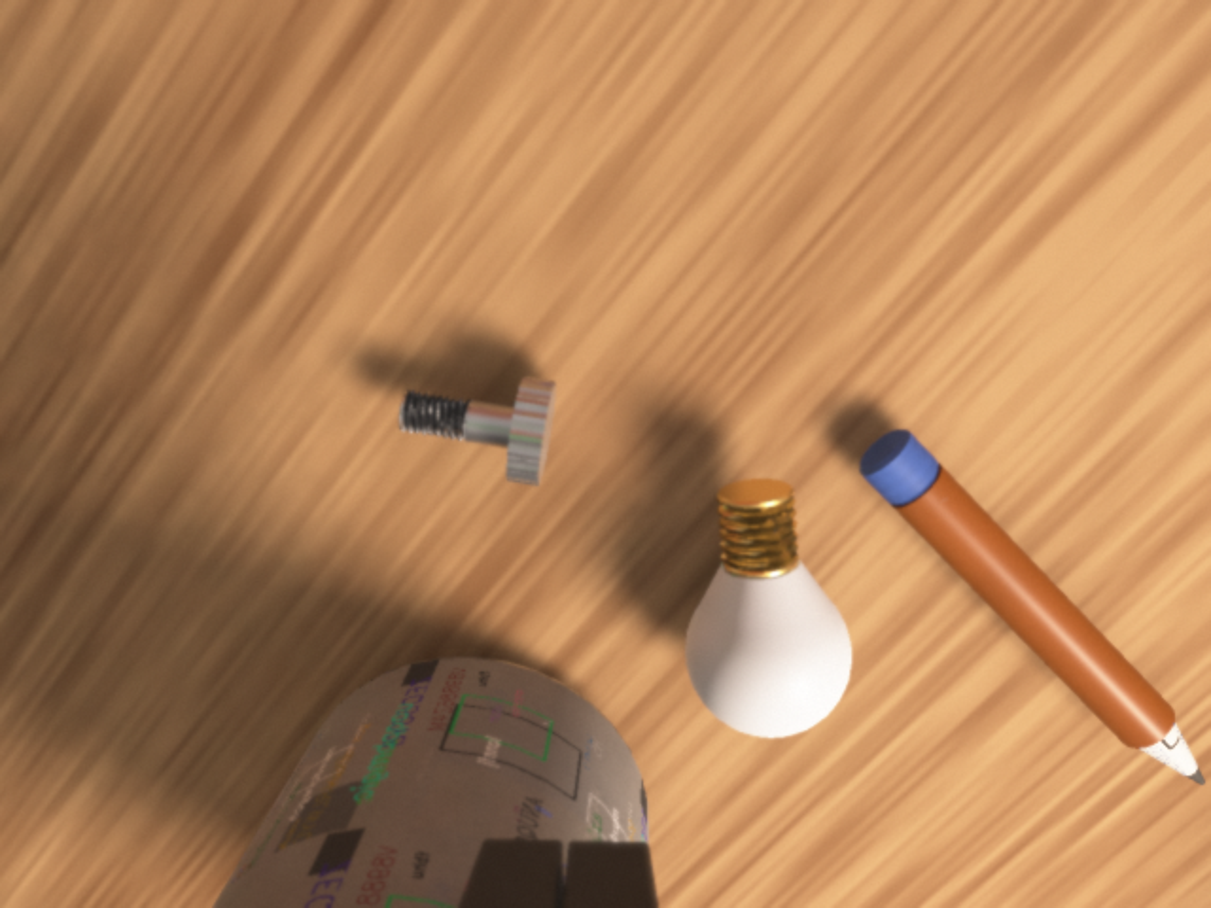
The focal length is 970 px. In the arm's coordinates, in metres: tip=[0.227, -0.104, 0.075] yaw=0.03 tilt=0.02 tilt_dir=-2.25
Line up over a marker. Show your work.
Marker: at (1024, 598)
Where the gripper would land: (602, 604)
Offset right in the picture ≈ 0.077 m
Offset up in the picture ≈ 0.009 m
Picture right, in the arm's axes = (cos(yaw), sin(yaw)) = (cos(0.03), sin(0.03)) = (1.000, 0.030)
Picture up, in the arm's axes = (-sin(yaw), cos(yaw)) = (-0.030, 1.000)
Move = offset right · picture right + offset up · picture up = 0.077 · (1.000, 0.030) + 0.009 · (-0.030, 1.000) = (0.077, 0.011) m
Target = tip + move = (0.227, -0.104) + (0.077, 0.011) = (0.304, -0.093) m
Distance to move = √(0.077² + 0.011²) = 0.078 m
Lined up before the move (within 0.02 m)? 0.078 ≥ 0.02, so no
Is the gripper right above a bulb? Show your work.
Bulb: at (765, 621)
Where the gripper would land: (602, 604)
Offset right in the picture ≈ 0.029 m
Offset up in the picture ≈ 0.009 m
Picture right, in the arm's axes = (cos(yaw), sin(yaw)) = (cos(0.03), sin(0.03)) = (1.000, 0.030)
Picture up, in the arm's axes = (-sin(yaw), cos(yaw)) = (-0.030, 1.000)
Move = offset right · picture right + offset up · picture up = 0.029 · (1.000, 0.030) + 0.009 · (-0.030, 1.000) = (0.029, 0.010) m
Target = tip + move = (0.227, -0.104) + (0.029, 0.010) = (0.256, -0.094) m
Distance to move = √(0.029² + 0.010²) = 0.031 m
Lined up (within 0.02 m)? 0.031 ≥ 0.02, so no
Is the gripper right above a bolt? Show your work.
Bolt: at (491, 424)
Where the gripper would land: (602, 604)
Offset right in the picture ≈ -0.020 m
Offset up in the picture ≈ 0.041 m
Picture right, in the arm's axes = (cos(yaw), sin(yaw)) = (cos(0.03), sin(0.03)) = (1.000, 0.030)
Picture up, in the arm's axes = (-sin(yaw), cos(yaw)) = (-0.030, 1.000)
Move = offset right · picture right + offset up · picture up = -0.020 · (1.000, 0.030) + 0.041 · (-0.030, 1.000) = (-0.021, 0.040) m
Target = tip + move = (0.227, -0.104) + (-0.021, 0.040) = (0.206, -0.064) m
Distance to move = √((-0.021)² + 0.040²) = 0.045 m
Lined up (within 0.02 m)? 0.045 ≥ 0.02, so no
